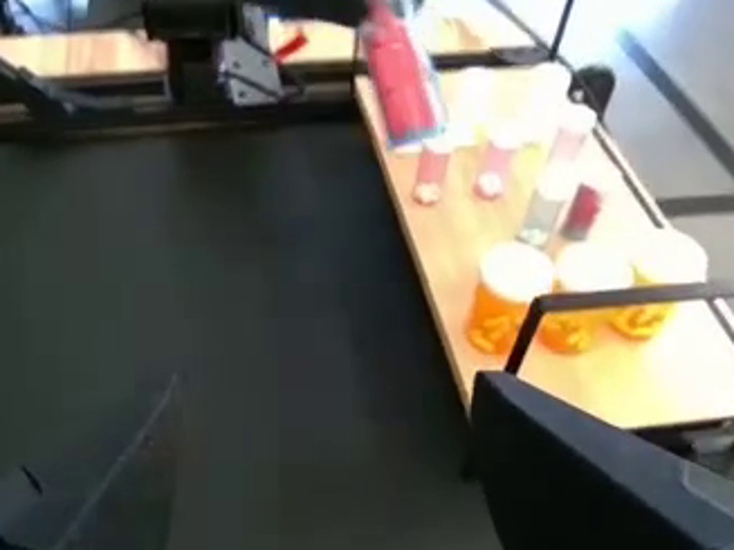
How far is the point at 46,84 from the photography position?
0.680 meters

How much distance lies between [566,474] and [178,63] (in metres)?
0.690

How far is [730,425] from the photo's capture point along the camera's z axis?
536mm

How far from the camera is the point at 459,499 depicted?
486mm

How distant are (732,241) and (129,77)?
174.9cm

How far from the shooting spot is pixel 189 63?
0.699 metres

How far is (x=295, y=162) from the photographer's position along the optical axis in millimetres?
706

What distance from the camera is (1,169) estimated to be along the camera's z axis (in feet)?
2.149

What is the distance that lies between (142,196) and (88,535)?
0.623 metres

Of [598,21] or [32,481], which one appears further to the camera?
[598,21]

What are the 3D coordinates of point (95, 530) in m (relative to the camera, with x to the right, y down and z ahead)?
(-0.025, 0.024, 0.065)

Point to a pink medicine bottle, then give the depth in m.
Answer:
(398, 61), 0.259 m

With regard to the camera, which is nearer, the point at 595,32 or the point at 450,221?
the point at 450,221

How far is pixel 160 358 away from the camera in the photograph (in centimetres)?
53.3

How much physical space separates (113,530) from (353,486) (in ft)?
1.411

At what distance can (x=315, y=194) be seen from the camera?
676mm

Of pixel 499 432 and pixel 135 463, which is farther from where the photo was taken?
pixel 499 432

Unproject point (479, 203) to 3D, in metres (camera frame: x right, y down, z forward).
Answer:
(0.089, -0.059, 0.614)
